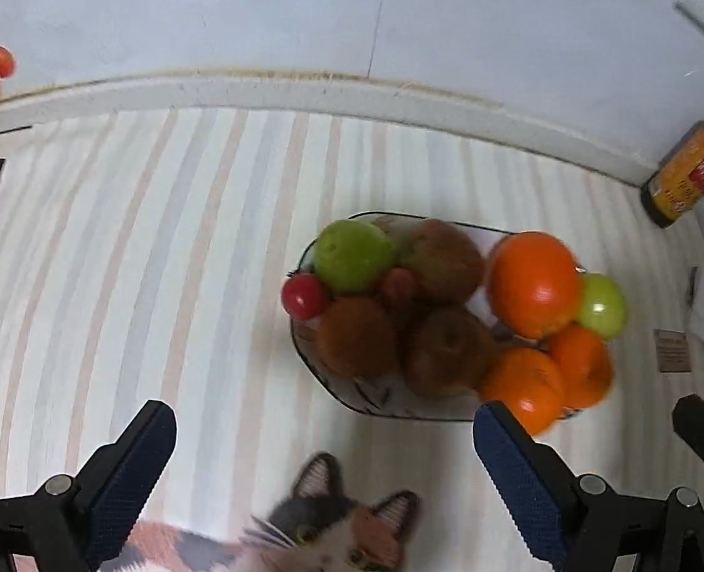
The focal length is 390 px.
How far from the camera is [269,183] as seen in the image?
331mm

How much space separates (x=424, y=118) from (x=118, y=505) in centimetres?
39.9

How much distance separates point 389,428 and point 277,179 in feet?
0.754

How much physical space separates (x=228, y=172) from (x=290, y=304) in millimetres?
165

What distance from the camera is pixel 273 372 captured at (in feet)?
0.881

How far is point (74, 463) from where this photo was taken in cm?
21.6

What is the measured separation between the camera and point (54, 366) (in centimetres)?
24.2

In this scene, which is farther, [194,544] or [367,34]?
[367,34]

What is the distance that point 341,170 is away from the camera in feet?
1.133

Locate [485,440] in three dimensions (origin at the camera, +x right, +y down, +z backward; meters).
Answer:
(0.042, 0.047, -0.106)

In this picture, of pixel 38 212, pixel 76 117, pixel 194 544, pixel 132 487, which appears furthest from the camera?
pixel 76 117

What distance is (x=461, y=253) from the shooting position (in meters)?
0.250

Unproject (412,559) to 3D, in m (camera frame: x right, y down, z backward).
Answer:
(0.048, 0.196, -0.225)

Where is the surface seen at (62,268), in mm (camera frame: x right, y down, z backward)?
(-259, -17, -275)

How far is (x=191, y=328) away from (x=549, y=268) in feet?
0.870

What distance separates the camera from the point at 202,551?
0.686 ft

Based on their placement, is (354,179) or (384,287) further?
(354,179)

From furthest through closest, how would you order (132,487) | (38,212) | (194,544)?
(38,212)
(194,544)
(132,487)

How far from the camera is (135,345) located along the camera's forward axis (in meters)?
0.261

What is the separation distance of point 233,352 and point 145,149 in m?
0.233

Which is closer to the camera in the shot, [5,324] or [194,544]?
[194,544]

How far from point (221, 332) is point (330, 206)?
14.1 centimetres

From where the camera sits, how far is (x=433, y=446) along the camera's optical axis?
26.0 centimetres
